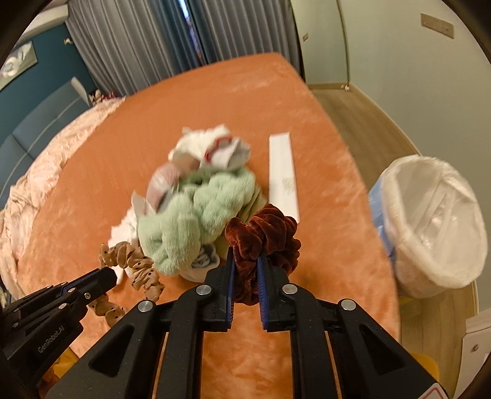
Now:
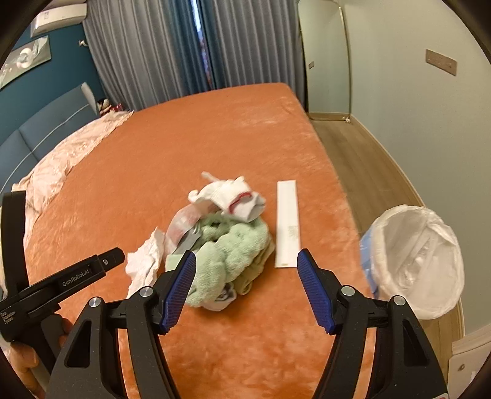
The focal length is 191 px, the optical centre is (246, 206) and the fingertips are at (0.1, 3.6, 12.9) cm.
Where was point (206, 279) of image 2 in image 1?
[173, 238]
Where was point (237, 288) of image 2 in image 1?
[220, 252]
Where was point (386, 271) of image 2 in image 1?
[405, 225]
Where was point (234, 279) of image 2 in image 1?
[215, 239]
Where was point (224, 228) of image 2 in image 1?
[206, 184]
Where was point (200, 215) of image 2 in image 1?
[180, 173]
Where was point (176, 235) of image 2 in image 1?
[154, 198]
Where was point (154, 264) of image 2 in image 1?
[133, 233]
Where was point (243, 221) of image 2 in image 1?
[223, 170]
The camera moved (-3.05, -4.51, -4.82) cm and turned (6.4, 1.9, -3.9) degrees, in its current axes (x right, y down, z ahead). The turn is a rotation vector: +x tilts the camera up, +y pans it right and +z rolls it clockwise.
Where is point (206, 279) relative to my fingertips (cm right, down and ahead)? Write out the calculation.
Match in image 1: (173, 238)
Lens distortion: small
Without the rotation = (173, 238) rotated by (-6.4, -1.9, 3.9) degrees = (161, 256)
Parallax in x = 161 - 206 = -45 px
Pixels from centre = 161 - 246 = -85 px
Depth = (focal length * move right - pixels from centre * move ahead) / parallax = (191 * (-3.05) - (-85) * (-4.82)) / (-45) = (-582.55 - 409.7) / (-45) = -992.25 / (-45) = 22.1 cm
Right of the camera: about -5.0 cm
Down from the camera: about 9.1 cm
Offset = (right, down, depth) - fingertips = (-5.0, 9.1, 22.1) - (0.1, 3.6, 12.9) = (-5.1, 5.5, 9.2) cm
Between the fingers? no
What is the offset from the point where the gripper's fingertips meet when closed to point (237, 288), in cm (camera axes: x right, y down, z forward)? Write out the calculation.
Match in image 1: (220, 252)
Lens distortion: small
Without the rotation = (220, 252) rotated by (-6.4, -1.9, 3.9) degrees = (209, 273)
Parallax in x = 209 - 237 = -28 px
Pixels from centre = 209 - 246 = -37 px
Depth = (focal length * move right - pixels from centre * move ahead) / parallax = (191 * (-3.05) - (-37) * (-4.82)) / (-28) = (-582.55 - 178.34) / (-28) = -760.89 / (-28) = 27.2 cm
Right of the camera: about -1.4 cm
Down from the camera: about 12.5 cm
Offset = (right, down, depth) - fingertips = (-1.4, 12.5, 27.2) - (0.1, 3.6, 12.9) = (-1.5, 8.9, 14.3) cm
Between the fingers? no
